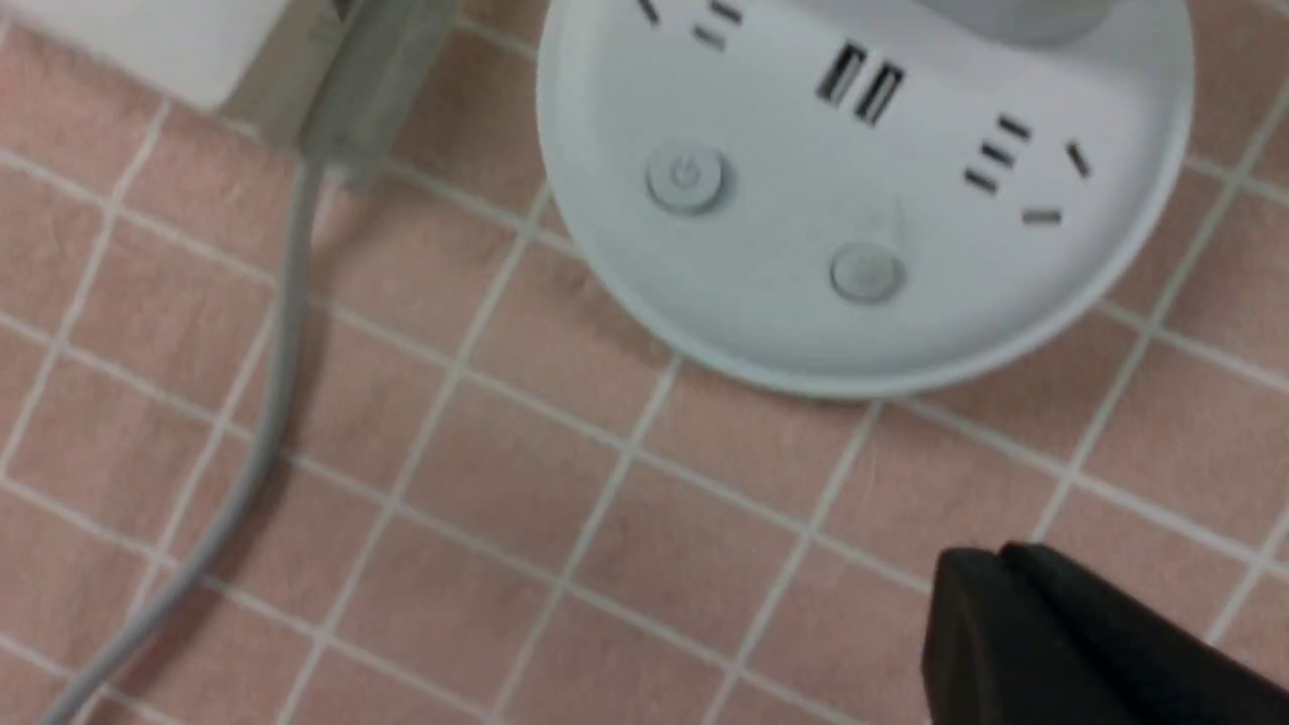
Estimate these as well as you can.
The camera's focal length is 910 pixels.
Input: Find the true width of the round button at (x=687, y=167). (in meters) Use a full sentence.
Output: Side to side, the width of the round button at (x=687, y=167) is about 0.015 meters.
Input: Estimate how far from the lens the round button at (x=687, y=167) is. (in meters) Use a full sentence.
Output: The round button at (x=687, y=167) has a depth from the camera of 0.184 meters.
